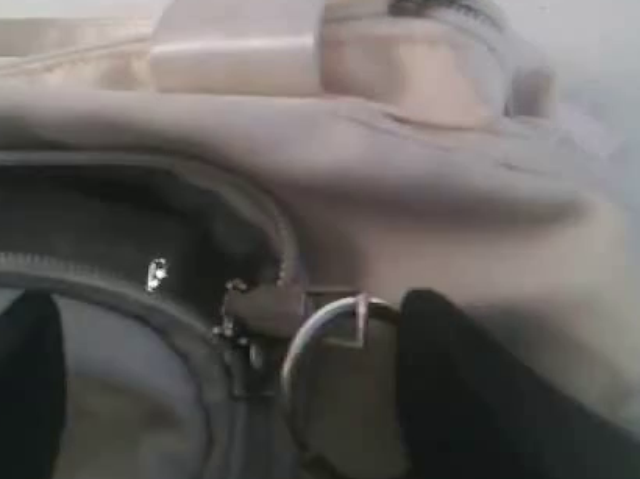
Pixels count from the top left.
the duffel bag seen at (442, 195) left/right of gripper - Right
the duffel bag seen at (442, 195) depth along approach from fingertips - 1 centimeter
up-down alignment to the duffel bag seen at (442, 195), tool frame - 23 mm up
